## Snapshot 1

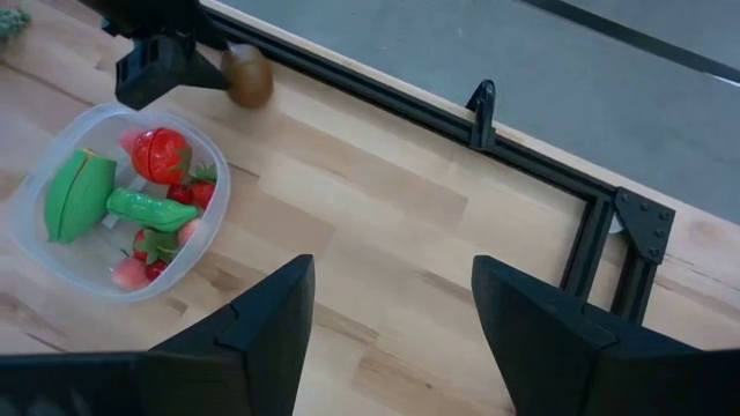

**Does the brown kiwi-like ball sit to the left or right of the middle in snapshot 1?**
left

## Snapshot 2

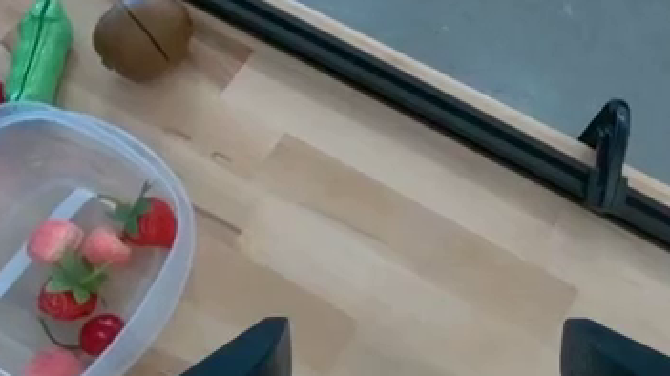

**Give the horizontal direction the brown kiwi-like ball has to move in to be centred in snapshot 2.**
right

